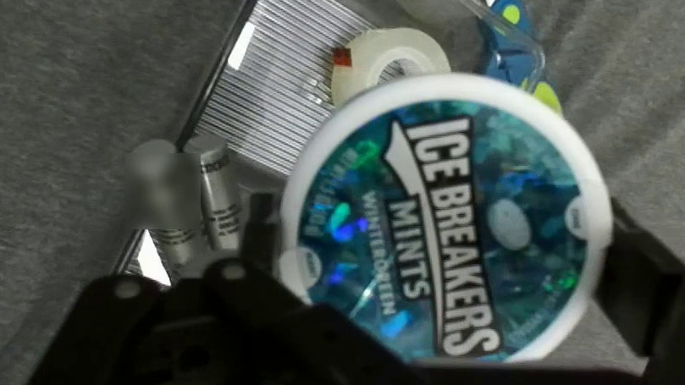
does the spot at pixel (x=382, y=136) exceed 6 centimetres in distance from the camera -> yep
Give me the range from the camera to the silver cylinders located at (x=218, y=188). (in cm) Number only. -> 19.8
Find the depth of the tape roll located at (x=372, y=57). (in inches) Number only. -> 10.5
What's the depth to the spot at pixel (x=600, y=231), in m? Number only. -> 0.148
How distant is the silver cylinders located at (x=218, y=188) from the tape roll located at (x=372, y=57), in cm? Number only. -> 10.4
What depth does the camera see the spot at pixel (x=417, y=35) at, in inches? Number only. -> 10.5
